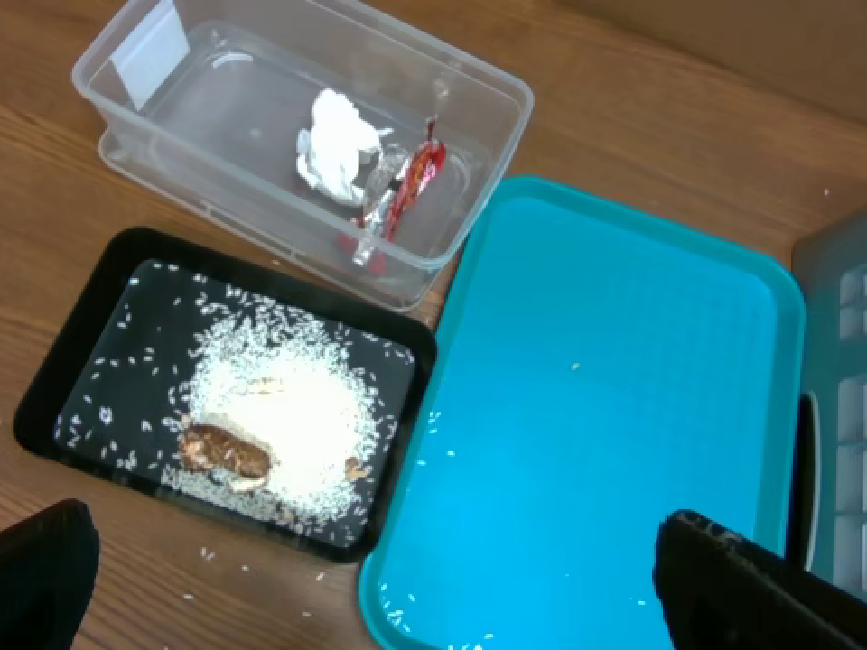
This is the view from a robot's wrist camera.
longest side of the black tray at (143, 253) (millimeters): 280
breadth of the black tray at (143, 253) (millimeters): 193
Distance (the black tray at (143, 253), the teal tray at (613, 398)) (millimeters): 405
depth to the black tray at (143, 253) (millimeters): 482
